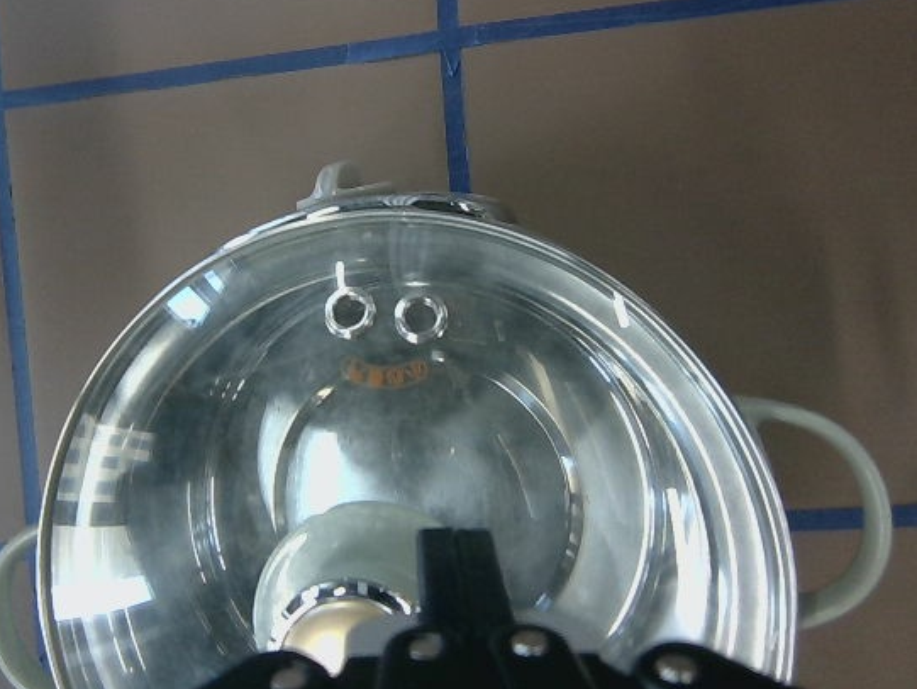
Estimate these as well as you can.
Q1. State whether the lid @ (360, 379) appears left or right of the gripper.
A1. Left

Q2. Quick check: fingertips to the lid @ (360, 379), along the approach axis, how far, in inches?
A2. 5.4 inches

